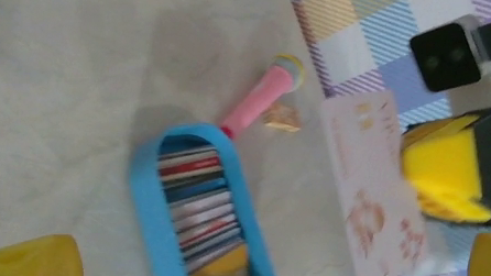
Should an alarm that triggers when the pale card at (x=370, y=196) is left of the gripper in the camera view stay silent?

yes

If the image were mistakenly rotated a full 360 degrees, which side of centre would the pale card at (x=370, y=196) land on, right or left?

right

